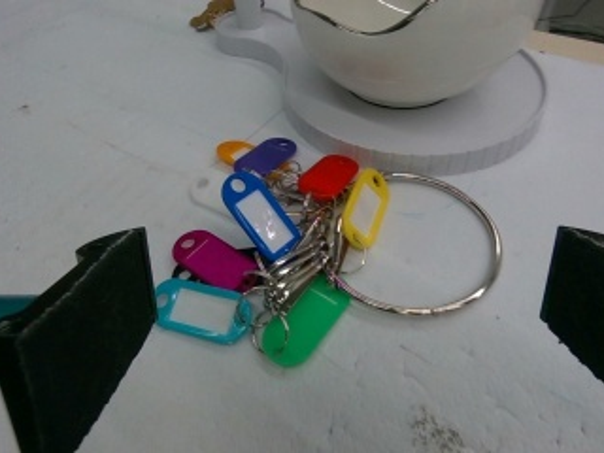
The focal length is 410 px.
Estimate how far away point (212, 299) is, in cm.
17.5
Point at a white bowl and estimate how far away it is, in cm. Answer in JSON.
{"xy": [408, 51], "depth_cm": 19.0}
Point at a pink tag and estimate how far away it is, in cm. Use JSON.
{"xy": [208, 257], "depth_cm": 19.0}
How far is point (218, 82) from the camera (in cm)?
30.2
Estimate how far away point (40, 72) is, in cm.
32.6
